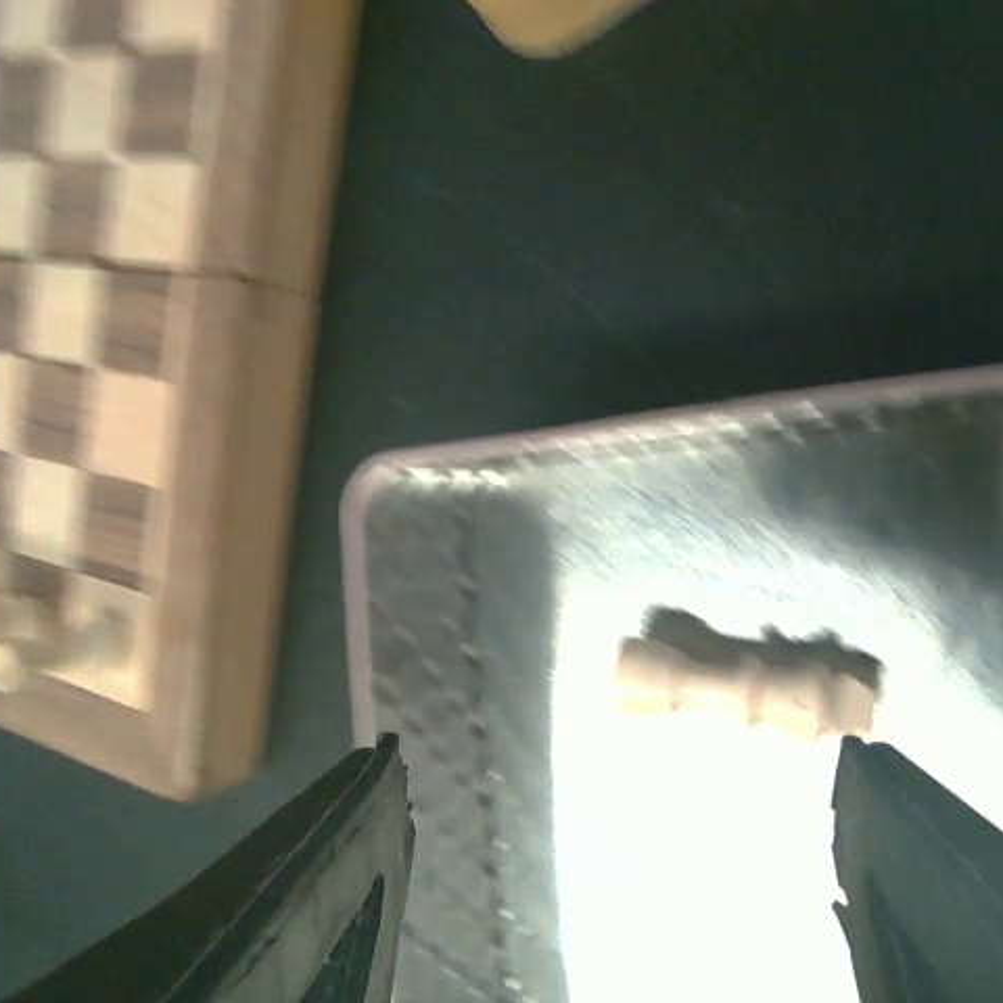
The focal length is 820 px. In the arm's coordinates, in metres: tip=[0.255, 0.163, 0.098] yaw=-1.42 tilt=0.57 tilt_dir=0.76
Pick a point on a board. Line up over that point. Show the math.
Board: at (138, 147)
Spot straight below the gripper: (755, 662)
Gap right in the image ≈ -0.166 m
Gap up in the image ≈ 0.132 m
Image right, in the arm's axes = (cos(yaw), sin(yaw)) = (cos(-1.42), sin(-1.42)) = (0.150, -0.989)
Image up, in the arm's axes = (-sin(yaw), cos(yaw)) = (0.989, 0.150)
Move = gap right · image right + gap up · image up = -0.166 · (0.150, -0.989) + 0.132 · (0.989, 0.150) = (0.106, 0.184) m
New position = tip + move = (0.255, 0.163) + (0.106, 0.184) = (0.361, 0.347) m
Distance to move = √(0.106² + 0.184²) = 0.212 m
Lined up before moving (within 0.02 m)? 0.212 ≥ 0.02, so no
